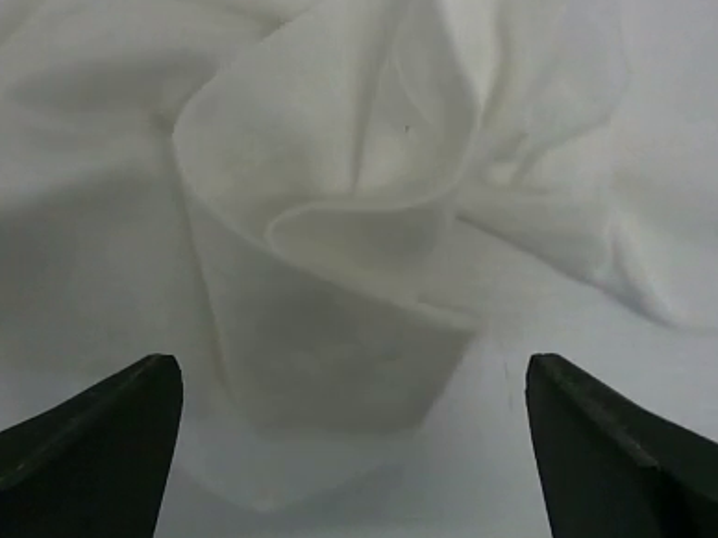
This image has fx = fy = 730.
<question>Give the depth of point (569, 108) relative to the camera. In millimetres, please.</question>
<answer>170 millimetres.</answer>
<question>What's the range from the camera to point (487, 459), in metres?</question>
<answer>0.193 metres.</answer>
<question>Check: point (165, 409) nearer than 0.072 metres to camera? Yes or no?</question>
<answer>No.</answer>
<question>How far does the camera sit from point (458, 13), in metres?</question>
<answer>0.165 metres.</answer>
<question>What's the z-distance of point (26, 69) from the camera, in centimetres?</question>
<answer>16.8 centimetres.</answer>
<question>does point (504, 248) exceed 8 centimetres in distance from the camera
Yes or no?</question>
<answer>Yes.</answer>
